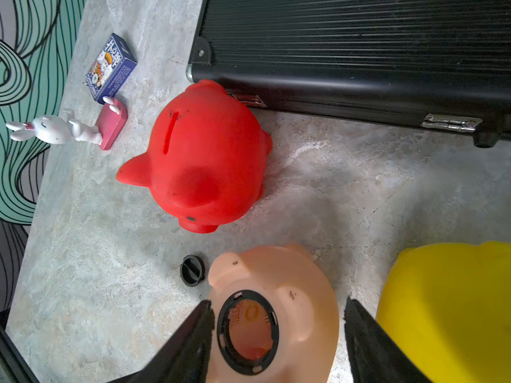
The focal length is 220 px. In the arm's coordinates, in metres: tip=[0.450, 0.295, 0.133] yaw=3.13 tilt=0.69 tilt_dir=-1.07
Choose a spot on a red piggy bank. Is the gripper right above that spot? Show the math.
Red piggy bank: pixel (201, 166)
Where the gripper would land: (295, 289)
Offset right in the image: about -0.072 m
Offset up in the image: about 0.073 m
Image right, in the arm's axes = (cos(yaw), sin(yaw)) = (cos(3.13), sin(3.13)) = (-1.000, 0.012)
Image up, in the arm's axes = (-sin(yaw), cos(yaw)) = (-0.012, -1.000)
Move = offset right * image right + offset up * image up = -0.072 * (-1.000, 0.012) + 0.073 * (-0.012, -1.000) = (0.071, -0.074) m
Target = tip + move = (0.450, 0.295) + (0.071, -0.074) = (0.521, 0.221) m
Length of the move = sqrt(0.071^2 + (-0.074)^2) = 0.103 m
Lined up (within 0.02 m)? 0.103 >= 0.02, so no
